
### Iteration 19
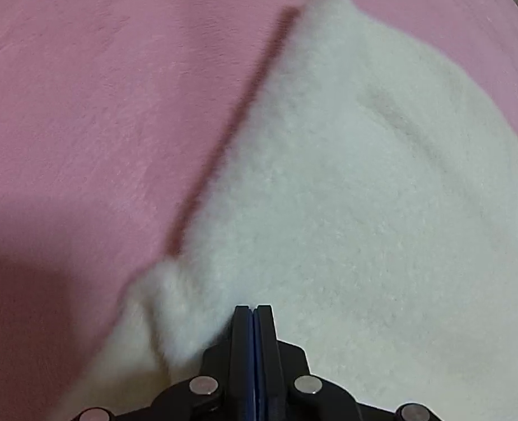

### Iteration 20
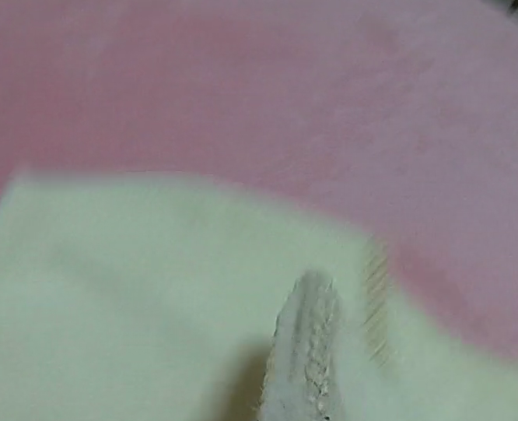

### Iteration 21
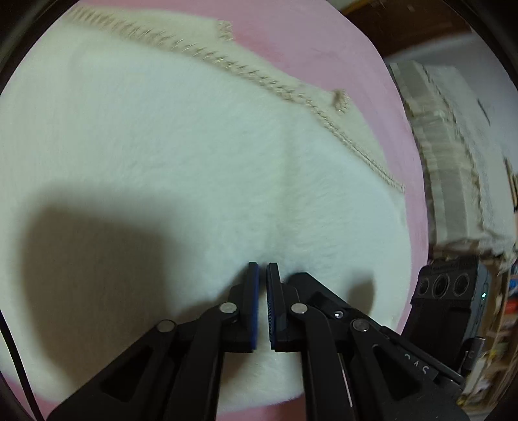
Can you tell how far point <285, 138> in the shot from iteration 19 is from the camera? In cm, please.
14.5 cm
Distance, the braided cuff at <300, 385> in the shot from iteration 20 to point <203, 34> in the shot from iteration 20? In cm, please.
48.4 cm
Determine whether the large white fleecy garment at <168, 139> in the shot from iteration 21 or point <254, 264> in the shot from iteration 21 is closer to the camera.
the large white fleecy garment at <168, 139> in the shot from iteration 21
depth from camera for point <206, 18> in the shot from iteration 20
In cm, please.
56.5 cm
